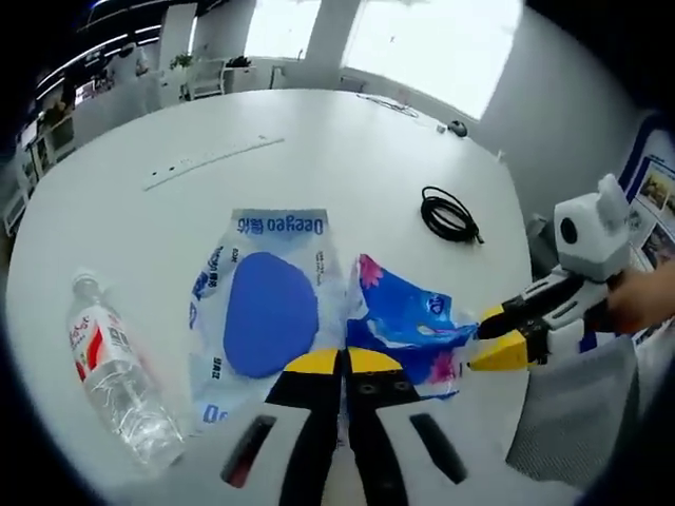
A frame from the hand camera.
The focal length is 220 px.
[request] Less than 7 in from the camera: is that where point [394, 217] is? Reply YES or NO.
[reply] NO
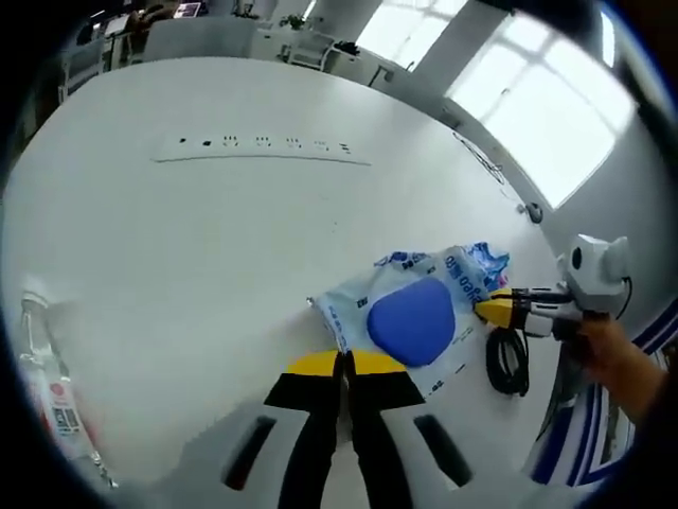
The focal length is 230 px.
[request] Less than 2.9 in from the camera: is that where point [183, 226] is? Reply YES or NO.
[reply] NO
